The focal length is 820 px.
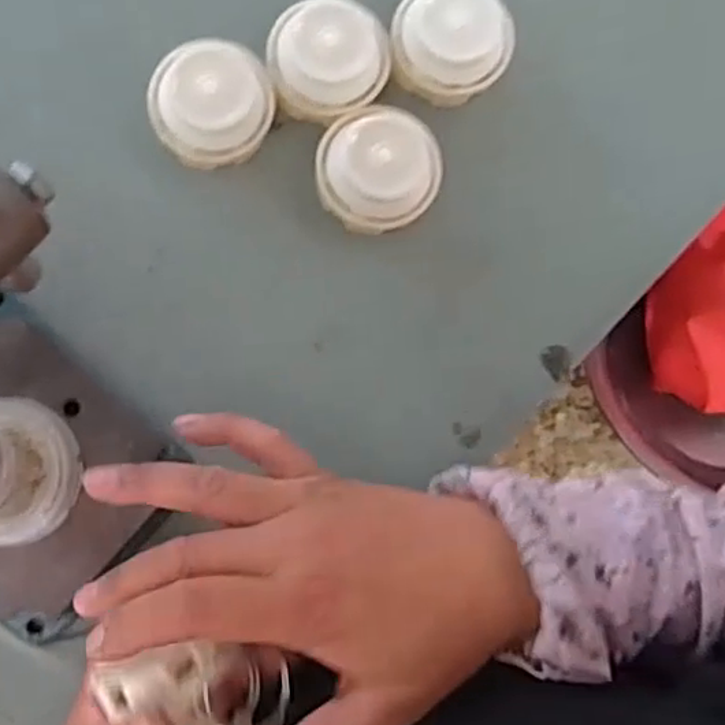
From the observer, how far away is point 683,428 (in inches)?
33.74

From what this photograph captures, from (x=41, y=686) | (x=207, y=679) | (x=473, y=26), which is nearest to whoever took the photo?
(x=207, y=679)

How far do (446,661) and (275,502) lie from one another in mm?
87

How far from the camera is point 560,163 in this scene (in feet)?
1.57

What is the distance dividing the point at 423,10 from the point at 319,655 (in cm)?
32.0

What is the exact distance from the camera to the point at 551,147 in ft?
1.57

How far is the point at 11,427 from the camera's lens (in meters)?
0.34

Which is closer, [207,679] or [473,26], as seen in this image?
[207,679]

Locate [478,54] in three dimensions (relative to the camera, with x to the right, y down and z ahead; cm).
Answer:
(5.8, -16.1, 44.8)

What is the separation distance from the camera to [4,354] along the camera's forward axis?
36.9cm

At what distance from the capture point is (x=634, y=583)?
33.6 cm

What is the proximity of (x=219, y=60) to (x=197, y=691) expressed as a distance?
292 mm

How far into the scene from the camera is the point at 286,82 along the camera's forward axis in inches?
17.03

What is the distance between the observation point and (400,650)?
0.989 ft

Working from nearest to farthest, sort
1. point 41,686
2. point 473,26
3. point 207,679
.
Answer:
point 207,679, point 41,686, point 473,26

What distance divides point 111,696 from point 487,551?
0.515 ft

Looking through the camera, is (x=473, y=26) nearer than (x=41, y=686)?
No

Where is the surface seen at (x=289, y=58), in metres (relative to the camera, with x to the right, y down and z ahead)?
(-0.040, -0.156, 0.428)

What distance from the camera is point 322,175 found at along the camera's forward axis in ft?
1.41

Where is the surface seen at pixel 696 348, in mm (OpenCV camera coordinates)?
(306, -12, 810)

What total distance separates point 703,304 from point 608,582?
541 millimetres

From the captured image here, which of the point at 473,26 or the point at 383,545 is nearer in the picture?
the point at 383,545

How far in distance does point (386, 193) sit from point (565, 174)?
0.12m
